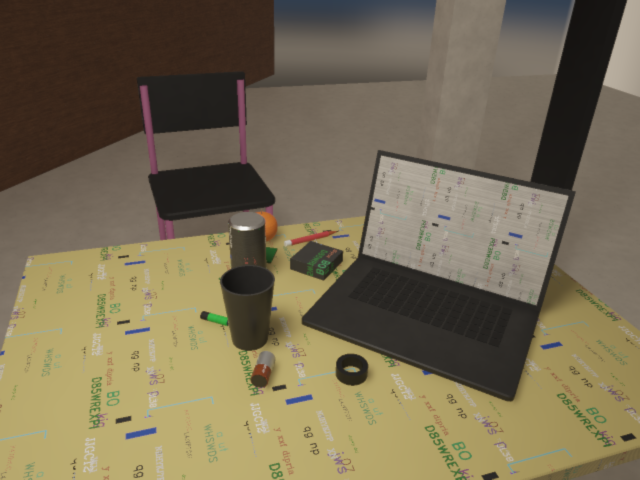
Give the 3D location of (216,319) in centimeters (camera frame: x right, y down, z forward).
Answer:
(-17.0, 13.1, 88.3)

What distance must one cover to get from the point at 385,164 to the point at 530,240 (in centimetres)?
29.1

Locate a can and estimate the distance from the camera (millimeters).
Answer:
[247, 239], 938 millimeters

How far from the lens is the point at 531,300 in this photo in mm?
932

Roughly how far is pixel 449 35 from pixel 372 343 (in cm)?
136.2

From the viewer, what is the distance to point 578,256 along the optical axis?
2658 mm

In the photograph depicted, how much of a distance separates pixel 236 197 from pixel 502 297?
1304 millimetres

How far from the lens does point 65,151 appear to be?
343.9 centimetres

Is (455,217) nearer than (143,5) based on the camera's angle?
Yes

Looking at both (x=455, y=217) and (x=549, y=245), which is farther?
(x=455, y=217)

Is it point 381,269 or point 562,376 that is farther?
point 381,269

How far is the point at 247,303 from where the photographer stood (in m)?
0.778

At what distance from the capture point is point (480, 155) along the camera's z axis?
3844mm

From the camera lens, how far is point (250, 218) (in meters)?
0.958

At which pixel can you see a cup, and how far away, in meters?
(248, 308), 0.784 meters

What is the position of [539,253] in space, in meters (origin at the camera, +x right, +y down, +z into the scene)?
(0.374, 0.023, 0.913)

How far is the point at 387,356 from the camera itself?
0.832m

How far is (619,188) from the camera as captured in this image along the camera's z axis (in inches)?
134.23

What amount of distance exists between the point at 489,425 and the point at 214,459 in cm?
36.5
